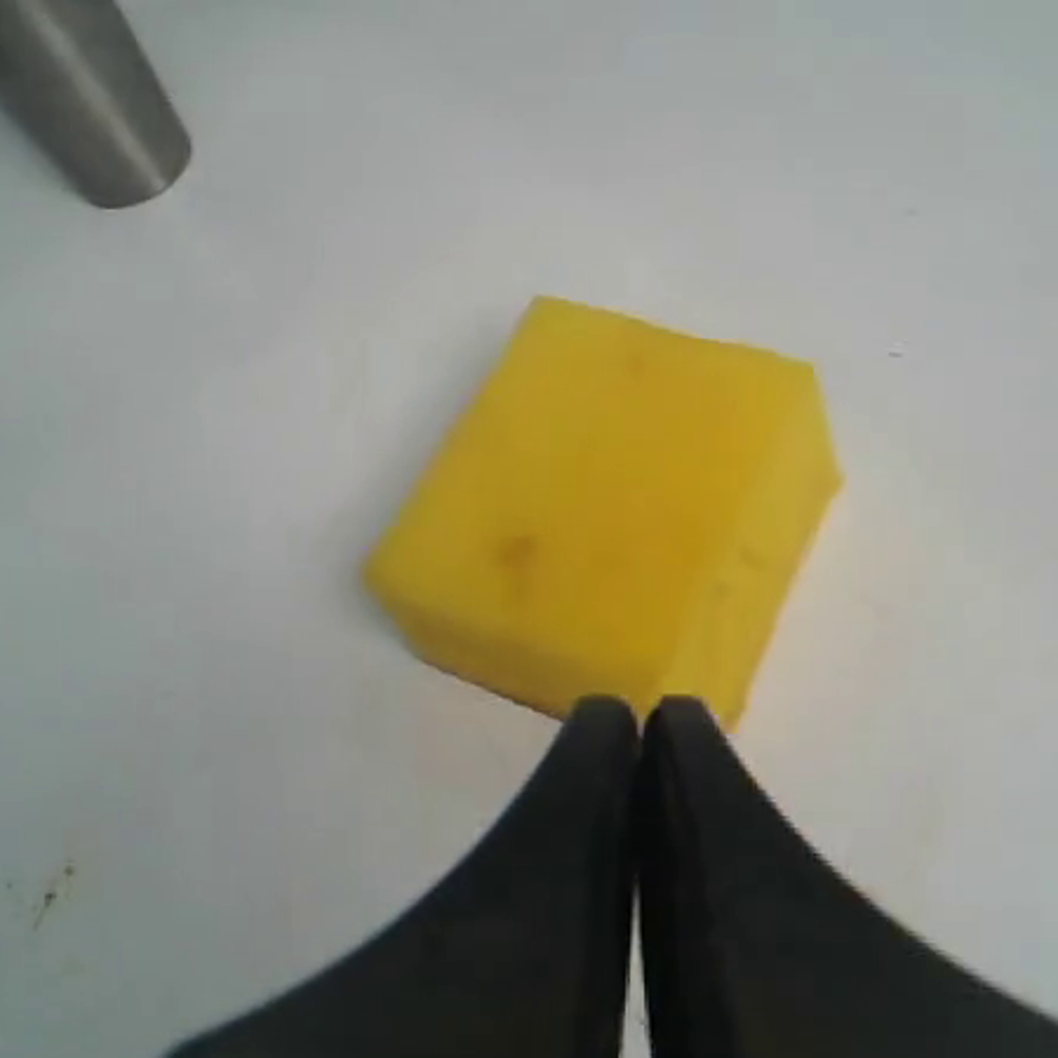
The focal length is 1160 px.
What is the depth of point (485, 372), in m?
0.459
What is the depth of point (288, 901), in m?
0.361
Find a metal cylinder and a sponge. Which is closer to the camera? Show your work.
Metal cylinder: pixel (76, 92), depth ≈ 49.9 cm
Sponge: pixel (603, 509), depth ≈ 33.5 cm
Depths: 33.5 < 49.9
Closer: sponge
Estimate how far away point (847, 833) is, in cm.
34.1
